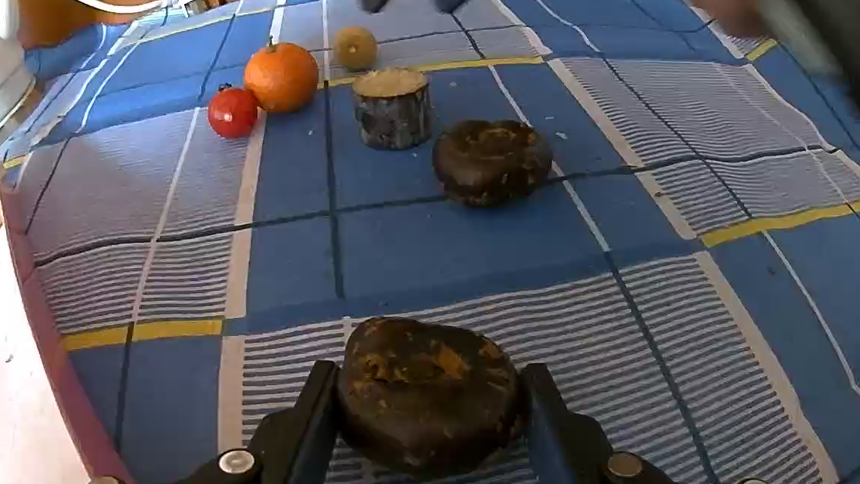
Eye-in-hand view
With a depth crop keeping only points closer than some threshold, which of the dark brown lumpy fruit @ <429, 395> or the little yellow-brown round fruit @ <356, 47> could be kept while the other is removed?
The dark brown lumpy fruit
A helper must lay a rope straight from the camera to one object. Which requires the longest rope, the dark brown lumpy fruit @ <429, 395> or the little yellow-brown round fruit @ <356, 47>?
The little yellow-brown round fruit
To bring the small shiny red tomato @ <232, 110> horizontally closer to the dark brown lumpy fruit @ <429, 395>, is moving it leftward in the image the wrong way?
Yes
